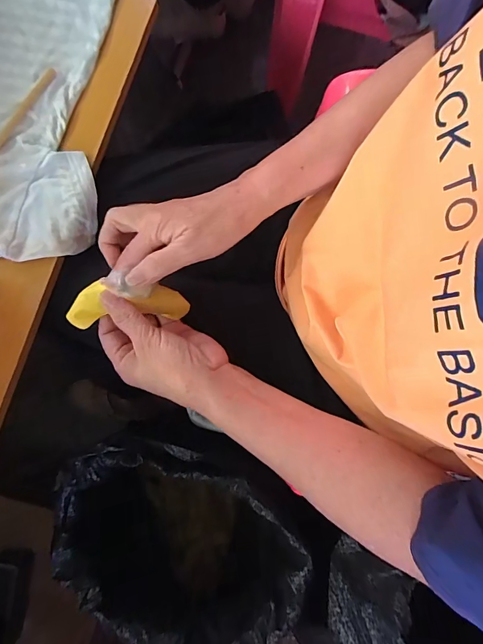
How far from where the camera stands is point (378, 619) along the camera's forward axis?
338 millimetres

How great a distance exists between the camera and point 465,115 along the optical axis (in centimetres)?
20.8

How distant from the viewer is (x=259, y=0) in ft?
3.08

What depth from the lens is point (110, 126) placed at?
15.36 inches

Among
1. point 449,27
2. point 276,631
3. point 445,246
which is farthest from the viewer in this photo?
point 276,631

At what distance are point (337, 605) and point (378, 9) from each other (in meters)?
0.81

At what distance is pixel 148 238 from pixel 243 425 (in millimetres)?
166

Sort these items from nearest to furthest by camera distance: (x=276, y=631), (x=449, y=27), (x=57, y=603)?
(x=449, y=27) → (x=276, y=631) → (x=57, y=603)

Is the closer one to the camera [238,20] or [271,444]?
[271,444]

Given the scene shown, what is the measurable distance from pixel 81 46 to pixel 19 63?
0.07m

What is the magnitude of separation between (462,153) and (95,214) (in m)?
0.32

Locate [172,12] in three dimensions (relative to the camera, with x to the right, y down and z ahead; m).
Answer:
(-0.150, -0.667, 0.809)

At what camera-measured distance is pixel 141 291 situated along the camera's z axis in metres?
0.31

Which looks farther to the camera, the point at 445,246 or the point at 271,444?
the point at 271,444

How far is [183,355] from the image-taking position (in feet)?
1.00

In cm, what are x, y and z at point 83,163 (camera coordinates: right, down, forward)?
(-15.7, -15.7, 37.1)

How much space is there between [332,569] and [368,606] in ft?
0.19

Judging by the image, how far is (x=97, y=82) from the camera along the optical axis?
39.5 centimetres

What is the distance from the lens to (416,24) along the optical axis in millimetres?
604

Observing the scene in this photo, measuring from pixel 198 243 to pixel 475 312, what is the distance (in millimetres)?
192

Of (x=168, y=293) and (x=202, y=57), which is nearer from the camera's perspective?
(x=168, y=293)

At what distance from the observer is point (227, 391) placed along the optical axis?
0.30 meters

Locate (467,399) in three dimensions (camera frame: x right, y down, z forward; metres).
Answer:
(0.119, 0.041, 0.206)
